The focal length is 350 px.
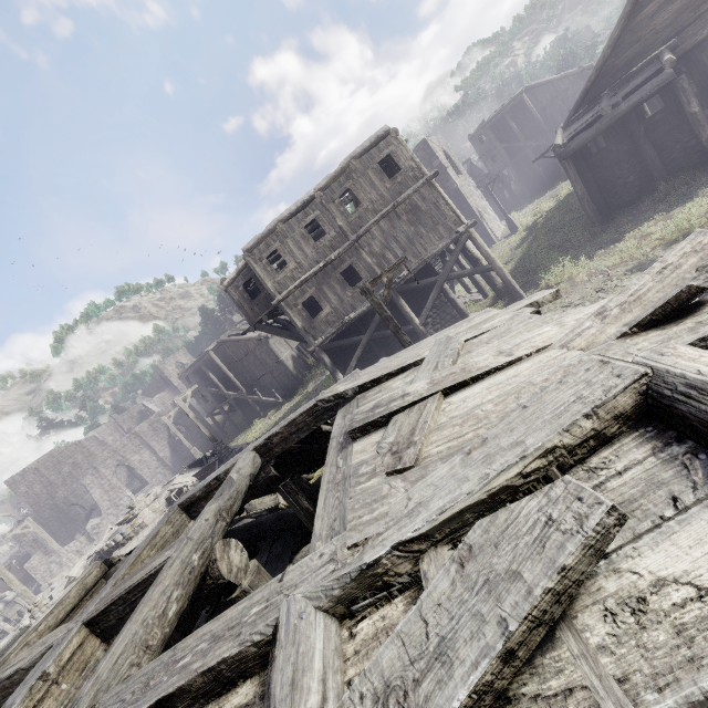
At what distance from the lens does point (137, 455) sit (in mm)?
40344

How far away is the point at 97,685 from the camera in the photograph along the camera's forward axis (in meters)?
2.80

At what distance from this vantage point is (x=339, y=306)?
17.2 metres

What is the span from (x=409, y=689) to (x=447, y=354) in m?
3.41

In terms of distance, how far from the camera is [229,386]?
40.3 metres

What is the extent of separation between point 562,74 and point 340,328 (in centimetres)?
4225

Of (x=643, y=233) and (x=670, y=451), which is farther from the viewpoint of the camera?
(x=643, y=233)

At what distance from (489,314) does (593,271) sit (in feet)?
39.0

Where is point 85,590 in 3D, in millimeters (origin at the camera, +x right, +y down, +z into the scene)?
(-5299, 4665, 6992)

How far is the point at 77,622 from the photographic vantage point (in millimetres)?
4645

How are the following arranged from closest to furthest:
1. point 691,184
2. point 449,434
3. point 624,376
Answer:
1. point 624,376
2. point 449,434
3. point 691,184

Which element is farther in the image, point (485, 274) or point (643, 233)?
point (485, 274)

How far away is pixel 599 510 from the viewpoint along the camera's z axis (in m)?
1.21

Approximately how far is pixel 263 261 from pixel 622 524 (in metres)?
17.4

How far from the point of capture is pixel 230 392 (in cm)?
3906

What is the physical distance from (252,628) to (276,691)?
0.50 metres

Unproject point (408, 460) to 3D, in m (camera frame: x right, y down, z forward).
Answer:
(0.39, 0.75, 2.49)

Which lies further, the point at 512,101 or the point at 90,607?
the point at 512,101

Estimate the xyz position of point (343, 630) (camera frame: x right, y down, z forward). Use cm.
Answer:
(-5, 143, 183)

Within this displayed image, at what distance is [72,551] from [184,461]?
12.6 metres

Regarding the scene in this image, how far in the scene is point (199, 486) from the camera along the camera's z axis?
23.2 feet

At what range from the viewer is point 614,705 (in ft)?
3.48

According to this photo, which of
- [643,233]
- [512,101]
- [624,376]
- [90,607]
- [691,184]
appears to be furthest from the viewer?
[512,101]
